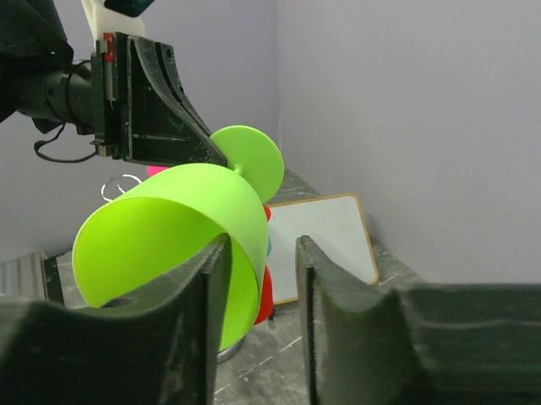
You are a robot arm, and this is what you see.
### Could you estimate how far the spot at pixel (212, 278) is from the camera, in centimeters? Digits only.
10.3

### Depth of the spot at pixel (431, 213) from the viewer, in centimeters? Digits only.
68.0

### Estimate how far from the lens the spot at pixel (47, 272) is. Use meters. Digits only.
0.788

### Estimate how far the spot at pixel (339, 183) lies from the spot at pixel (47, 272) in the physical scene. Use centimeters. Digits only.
76.0

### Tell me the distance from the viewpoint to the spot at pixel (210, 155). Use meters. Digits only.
0.278

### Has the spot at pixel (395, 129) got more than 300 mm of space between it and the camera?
yes

